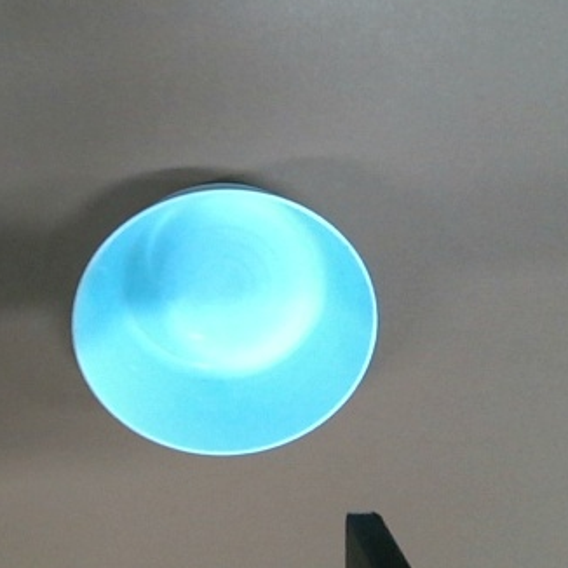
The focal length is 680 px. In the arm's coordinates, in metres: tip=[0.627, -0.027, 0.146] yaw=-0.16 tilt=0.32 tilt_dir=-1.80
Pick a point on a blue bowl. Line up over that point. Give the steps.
Blue bowl: pixel (225, 314)
Where the gripper would land: (171, 277)
Offset right in the image: about 0.024 m
Offset up in the image: about -0.018 m
Image right, in the arm's axes = (cos(yaw), sin(yaw)) = (cos(-0.16), sin(-0.16)) = (0.987, -0.159)
Image up, in the arm's axes = (-sin(yaw), cos(yaw)) = (0.159, 0.987)
Move = offset right * image right + offset up * image up = 0.024 * (0.987, -0.159) + (-0.018) * (0.159, 0.987) = (0.021, -0.022) m
Goal = tip + move = (0.627, -0.027) + (0.021, -0.022) = (0.648, -0.049) m
Distance to move = sqrt(0.021^2 + (-0.022)^2) = 0.030 m
Lined up to begin with (within 0.02 m)? 0.030 >= 0.02, so no
